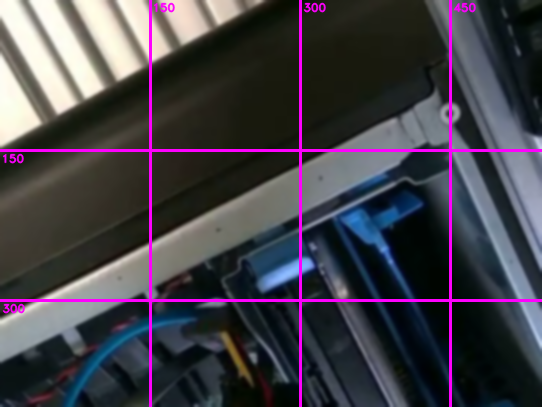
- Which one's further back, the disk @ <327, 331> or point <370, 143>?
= disk @ <327, 331>
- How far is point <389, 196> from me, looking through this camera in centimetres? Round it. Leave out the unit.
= 19
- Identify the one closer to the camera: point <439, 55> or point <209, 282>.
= point <439, 55>
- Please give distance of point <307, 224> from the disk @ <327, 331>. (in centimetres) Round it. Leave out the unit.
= 4
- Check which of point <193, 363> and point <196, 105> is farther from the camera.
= point <193, 363>
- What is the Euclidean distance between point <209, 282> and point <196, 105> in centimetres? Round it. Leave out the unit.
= 10
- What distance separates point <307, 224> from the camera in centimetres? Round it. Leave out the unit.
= 16
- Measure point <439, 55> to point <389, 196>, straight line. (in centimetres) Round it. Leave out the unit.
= 7
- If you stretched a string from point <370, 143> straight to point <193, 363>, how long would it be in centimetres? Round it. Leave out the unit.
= 13
